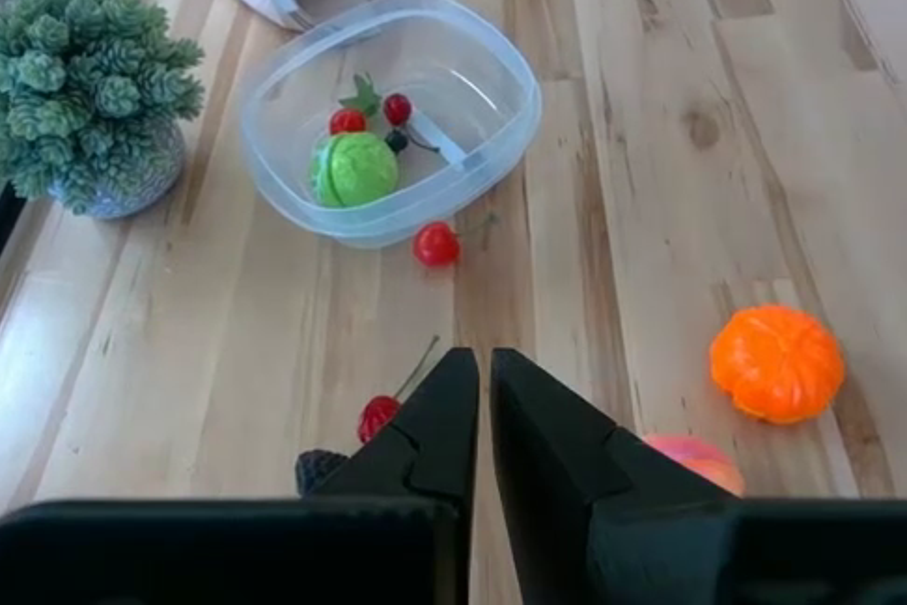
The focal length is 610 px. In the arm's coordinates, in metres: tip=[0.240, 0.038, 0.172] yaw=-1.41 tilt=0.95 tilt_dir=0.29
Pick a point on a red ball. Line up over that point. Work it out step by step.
Red ball: pixel (433, 243)
Spot straight below the gripper: (540, 553)
Error right in the image: about -0.043 m
Error up in the image: about 0.159 m
Image right, in the arm's axes = (cos(yaw), sin(yaw)) = (cos(-1.41), sin(-1.41)) = (0.160, -0.987)
Image up, in the arm's axes = (-sin(yaw), cos(yaw)) = (0.987, 0.160)
Move = error right * image right + error up * image up = -0.043 * (0.160, -0.987) + 0.159 * (0.987, 0.160) = (0.150, 0.068) m
New position = tip + move = (0.240, 0.038) + (0.150, 0.068) = (0.390, 0.106) m
Distance to move = sqrt(0.150^2 + 0.068^2) = 0.165 m
Lined up already (within 0.02 m)? 0.165 >= 0.02, so no
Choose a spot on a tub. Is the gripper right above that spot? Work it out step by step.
Tub: pixel (471, 98)
Spot straight below the gripper: (540, 553)
Error right in the image: about -0.019 m
Error up in the image: about 0.290 m
Image right, in the arm's axes = (cos(yaw), sin(yaw)) = (cos(-1.41), sin(-1.41)) = (0.160, -0.987)
Image up, in the arm's axes = (-sin(yaw), cos(yaw)) = (0.987, 0.160)
Move = error right * image right + error up * image up = -0.019 * (0.160, -0.987) + 0.290 * (0.987, 0.160) = (0.283, 0.065) m
New position = tip + move = (0.240, 0.038) + (0.283, 0.065) = (0.523, 0.103) m
Distance to move = sqrt(0.283^2 + 0.065^2) = 0.290 m
Lined up (within 0.02 m)? 0.290 >= 0.02, so no
